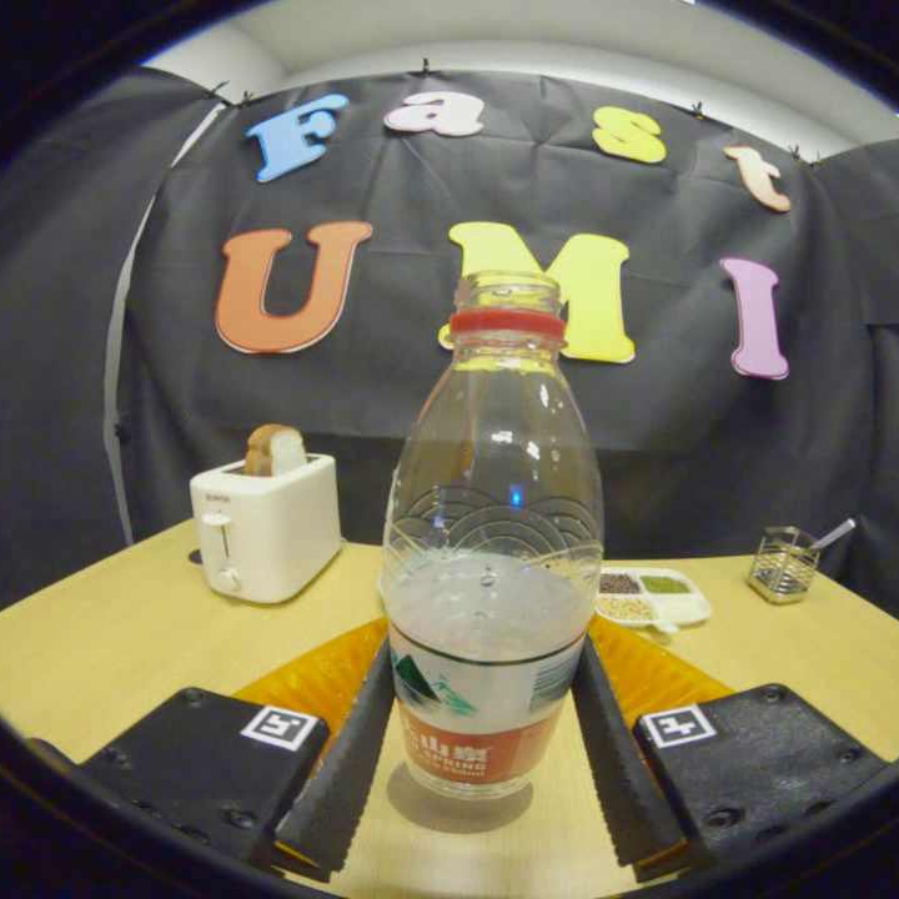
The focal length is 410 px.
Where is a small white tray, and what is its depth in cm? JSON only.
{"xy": [678, 607], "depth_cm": 43.6}
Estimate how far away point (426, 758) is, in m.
0.10
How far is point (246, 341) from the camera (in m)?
0.61
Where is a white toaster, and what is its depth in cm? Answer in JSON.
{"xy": [262, 516], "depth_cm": 37.4}
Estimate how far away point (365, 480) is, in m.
0.65
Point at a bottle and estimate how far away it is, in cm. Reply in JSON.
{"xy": [496, 501], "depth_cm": 8.8}
